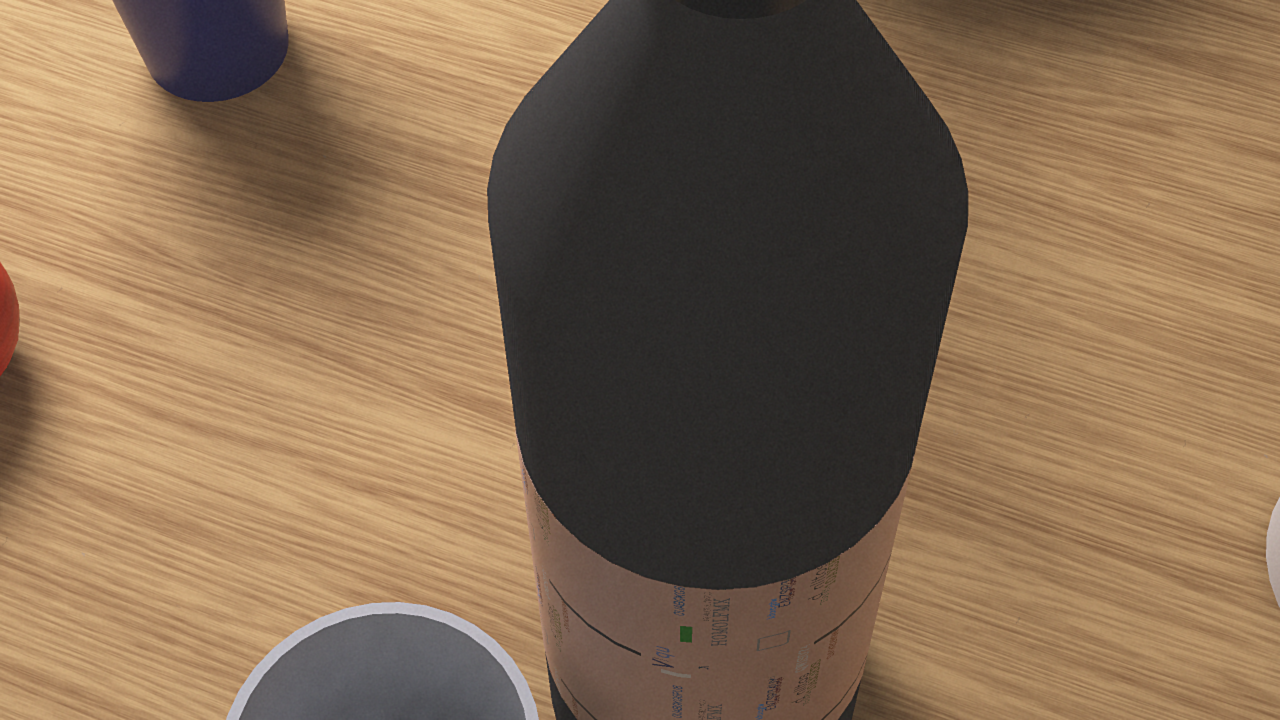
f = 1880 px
Query: From this vantage point, how far off is pixel (201,213)?
Result: Pixel (201,213) sits about 0.631 meters away.
Query: From this vantage point, how far off is pixel (802,696)?
Result: Pixel (802,696) sits about 0.451 meters away.
Query: From this vantage point, how far off is pixel (1014,80)?
Result: Pixel (1014,80) sits about 0.658 meters away.
Query: From this vantage point, how far off is pixel (501,709)?
Result: Pixel (501,709) sits about 0.494 meters away.
Query: From this vantage point, how far off is pixel (368,455)?
Result: Pixel (368,455) sits about 0.582 meters away.
Query: From this vantage point, how far off is pixel (499,118)?
Result: Pixel (499,118) sits about 0.651 meters away.
Query: Pixel (788,571): less than 0.3 meters from camera? (yes/no)
Result: No
